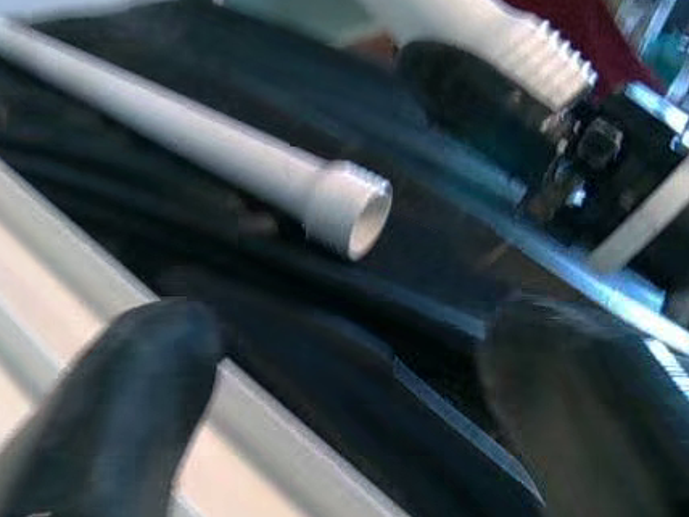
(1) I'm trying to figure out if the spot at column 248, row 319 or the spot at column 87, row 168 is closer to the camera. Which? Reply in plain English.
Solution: The spot at column 248, row 319 sits closer.
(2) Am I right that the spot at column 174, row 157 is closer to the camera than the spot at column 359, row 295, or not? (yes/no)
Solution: No.
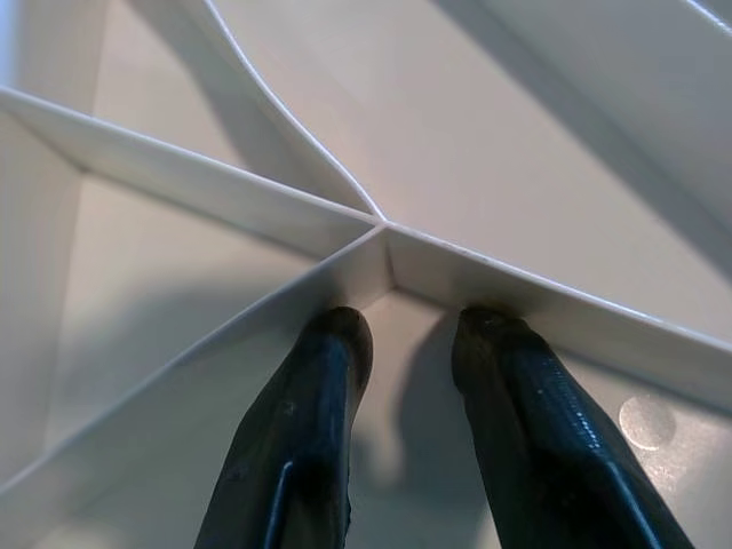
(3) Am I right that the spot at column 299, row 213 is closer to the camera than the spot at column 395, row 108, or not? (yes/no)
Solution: Yes.
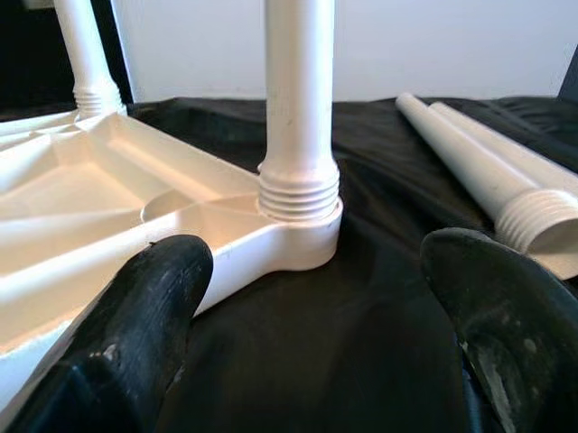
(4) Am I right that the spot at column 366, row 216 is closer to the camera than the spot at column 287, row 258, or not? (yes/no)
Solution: No.
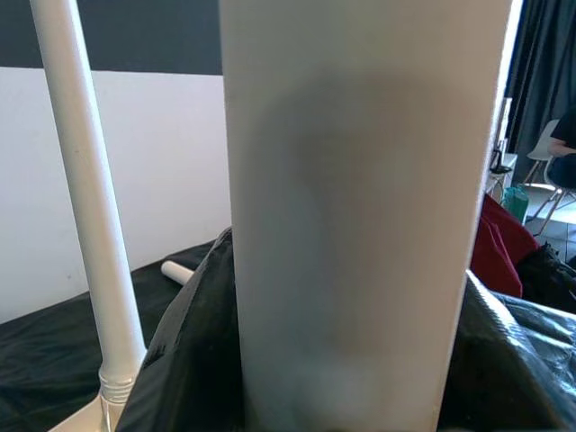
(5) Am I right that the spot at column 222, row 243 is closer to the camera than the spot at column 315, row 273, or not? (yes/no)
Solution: No.
